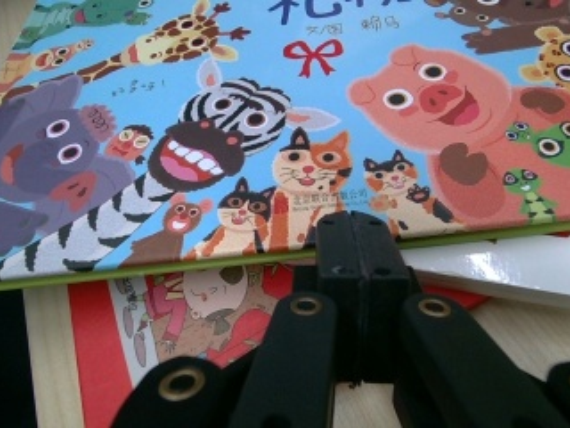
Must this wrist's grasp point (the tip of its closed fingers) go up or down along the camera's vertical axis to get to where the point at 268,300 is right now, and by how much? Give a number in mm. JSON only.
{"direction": "down", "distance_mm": 20}

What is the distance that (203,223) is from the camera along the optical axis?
0.372 feet

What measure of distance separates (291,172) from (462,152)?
0.054m

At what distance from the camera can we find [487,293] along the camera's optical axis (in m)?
0.103

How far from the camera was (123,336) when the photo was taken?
0.448 ft

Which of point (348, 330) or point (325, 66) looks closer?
point (348, 330)

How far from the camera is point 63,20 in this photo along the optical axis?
0.220 meters

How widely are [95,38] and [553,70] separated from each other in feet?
0.693

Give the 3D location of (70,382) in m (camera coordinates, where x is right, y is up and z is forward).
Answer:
(-0.071, -0.056, 0.132)

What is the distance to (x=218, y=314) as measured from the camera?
12.0cm

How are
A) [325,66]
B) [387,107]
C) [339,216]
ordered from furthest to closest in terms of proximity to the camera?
[325,66] > [387,107] > [339,216]

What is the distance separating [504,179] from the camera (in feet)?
0.345

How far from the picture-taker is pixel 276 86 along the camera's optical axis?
161mm

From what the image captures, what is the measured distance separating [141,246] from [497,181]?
0.102 m

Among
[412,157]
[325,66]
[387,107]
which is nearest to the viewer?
[412,157]

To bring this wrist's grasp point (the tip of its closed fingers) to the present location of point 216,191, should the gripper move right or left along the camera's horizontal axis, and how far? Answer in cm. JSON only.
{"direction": "left", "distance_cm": 3.7}

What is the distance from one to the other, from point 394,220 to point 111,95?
139 mm

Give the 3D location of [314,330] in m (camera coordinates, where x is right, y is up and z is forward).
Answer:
(0.005, -0.018, 0.061)

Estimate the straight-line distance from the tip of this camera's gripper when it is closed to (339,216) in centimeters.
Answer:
1.8

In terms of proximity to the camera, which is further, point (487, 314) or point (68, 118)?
point (68, 118)

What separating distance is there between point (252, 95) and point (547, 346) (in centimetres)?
13.9

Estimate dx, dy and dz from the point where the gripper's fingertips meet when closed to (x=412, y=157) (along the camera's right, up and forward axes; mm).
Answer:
(24, 24, 7)

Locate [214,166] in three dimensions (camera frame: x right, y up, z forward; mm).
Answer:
(-23, 16, 132)

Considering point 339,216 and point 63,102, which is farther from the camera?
point 63,102

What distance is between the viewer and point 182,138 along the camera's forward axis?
14.8 centimetres

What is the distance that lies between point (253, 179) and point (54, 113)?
10.9 centimetres

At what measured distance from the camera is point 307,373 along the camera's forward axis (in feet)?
0.173
